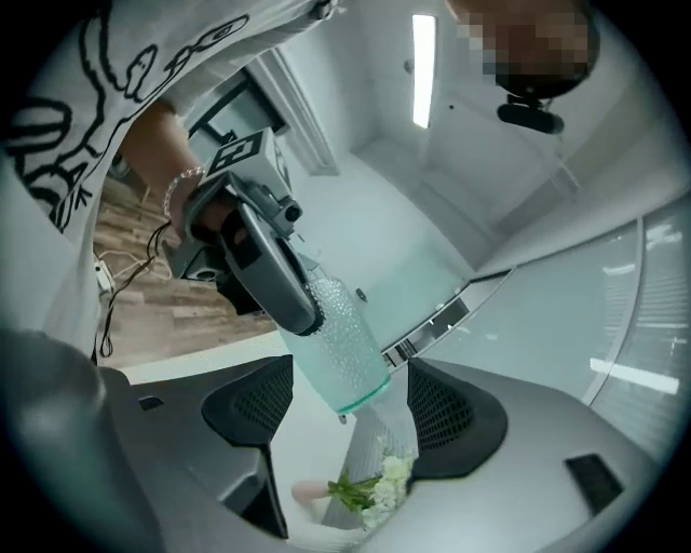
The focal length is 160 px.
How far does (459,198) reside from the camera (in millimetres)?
2138

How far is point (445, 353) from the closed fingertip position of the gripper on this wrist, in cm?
111.9

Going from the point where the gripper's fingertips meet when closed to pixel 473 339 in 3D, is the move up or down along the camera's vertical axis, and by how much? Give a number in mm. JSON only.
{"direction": "down", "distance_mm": 319}

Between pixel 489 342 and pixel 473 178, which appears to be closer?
pixel 489 342

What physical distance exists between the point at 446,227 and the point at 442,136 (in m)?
1.368

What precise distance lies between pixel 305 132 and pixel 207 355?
3.024m

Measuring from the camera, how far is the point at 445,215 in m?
2.144

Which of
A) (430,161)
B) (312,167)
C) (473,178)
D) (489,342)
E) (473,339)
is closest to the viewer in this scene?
(489,342)

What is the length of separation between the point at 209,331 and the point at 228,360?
41.97 inches

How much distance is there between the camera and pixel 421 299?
2.048 metres

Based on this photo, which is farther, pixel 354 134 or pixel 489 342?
pixel 354 134

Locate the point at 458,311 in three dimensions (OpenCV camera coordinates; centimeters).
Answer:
(188.6, 57.3, 240.7)

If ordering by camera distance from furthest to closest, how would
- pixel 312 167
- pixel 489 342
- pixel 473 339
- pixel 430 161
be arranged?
1. pixel 312 167
2. pixel 430 161
3. pixel 473 339
4. pixel 489 342

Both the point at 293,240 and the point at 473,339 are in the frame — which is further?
the point at 293,240

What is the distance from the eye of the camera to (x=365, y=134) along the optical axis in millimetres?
2487

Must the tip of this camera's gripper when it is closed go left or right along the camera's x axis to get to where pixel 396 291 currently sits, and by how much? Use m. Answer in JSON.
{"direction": "right", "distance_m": 0.692}

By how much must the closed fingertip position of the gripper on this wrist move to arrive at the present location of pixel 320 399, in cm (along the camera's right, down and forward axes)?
(-10.3, 46.7, 49.5)

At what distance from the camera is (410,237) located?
220.6 cm

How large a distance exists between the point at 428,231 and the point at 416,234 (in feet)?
0.608

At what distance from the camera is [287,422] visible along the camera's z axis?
15.95 inches

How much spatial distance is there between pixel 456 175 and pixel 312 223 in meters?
2.499

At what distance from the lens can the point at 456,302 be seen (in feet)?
7.551

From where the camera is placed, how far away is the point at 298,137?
81.09 inches

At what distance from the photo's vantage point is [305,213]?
2.654 metres

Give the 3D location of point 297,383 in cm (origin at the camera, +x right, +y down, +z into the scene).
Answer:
(-19.2, 42.3, 56.9)

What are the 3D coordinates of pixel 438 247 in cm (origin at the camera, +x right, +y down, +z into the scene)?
(130.0, -41.5, 209.4)

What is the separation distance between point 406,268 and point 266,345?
1.987m
